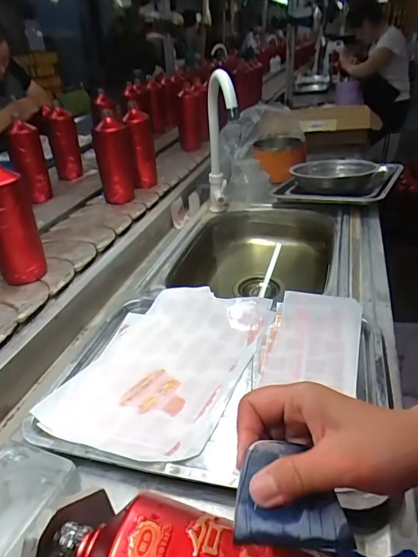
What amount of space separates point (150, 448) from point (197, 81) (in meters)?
1.208

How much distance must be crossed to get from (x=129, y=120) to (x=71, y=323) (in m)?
0.596

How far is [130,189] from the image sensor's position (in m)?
1.018

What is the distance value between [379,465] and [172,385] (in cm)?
30.3

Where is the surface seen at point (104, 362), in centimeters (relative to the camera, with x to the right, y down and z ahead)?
(-13.9, 11.2, 54.5)

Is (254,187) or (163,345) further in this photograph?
(254,187)

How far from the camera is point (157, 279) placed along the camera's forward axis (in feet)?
2.403

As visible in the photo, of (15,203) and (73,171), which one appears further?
(73,171)

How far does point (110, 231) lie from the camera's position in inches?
33.74

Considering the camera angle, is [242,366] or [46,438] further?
[242,366]

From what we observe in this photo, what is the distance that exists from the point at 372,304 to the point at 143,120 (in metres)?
0.714

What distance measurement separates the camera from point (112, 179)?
982mm

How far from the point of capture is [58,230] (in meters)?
0.888

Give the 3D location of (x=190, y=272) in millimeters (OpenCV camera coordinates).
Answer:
(-46, -14, 1011)

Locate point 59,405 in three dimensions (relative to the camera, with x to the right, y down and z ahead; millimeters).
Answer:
(-174, 148, 476)

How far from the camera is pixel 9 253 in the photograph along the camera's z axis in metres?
0.684

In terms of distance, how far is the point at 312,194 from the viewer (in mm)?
943

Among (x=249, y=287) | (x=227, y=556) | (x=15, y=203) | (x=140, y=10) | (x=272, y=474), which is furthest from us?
(x=140, y=10)

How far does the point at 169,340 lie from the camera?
1.888 ft

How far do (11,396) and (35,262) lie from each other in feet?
0.857

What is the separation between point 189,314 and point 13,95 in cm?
153.5

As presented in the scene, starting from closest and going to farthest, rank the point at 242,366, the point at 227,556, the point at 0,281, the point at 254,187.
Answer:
1. the point at 227,556
2. the point at 242,366
3. the point at 0,281
4. the point at 254,187

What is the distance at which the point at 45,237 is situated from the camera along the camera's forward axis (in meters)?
0.856
